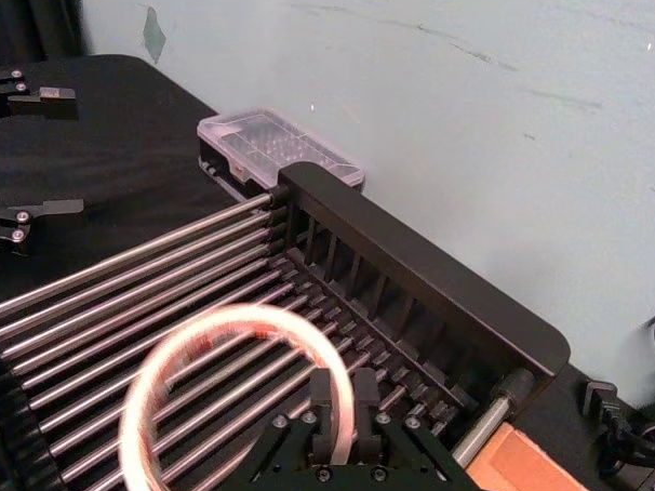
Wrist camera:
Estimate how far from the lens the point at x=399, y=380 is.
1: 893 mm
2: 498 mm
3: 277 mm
3

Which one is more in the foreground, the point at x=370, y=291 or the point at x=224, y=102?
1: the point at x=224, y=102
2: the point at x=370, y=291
2

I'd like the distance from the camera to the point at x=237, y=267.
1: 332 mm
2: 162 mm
1

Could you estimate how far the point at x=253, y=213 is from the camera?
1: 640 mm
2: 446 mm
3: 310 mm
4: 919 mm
3

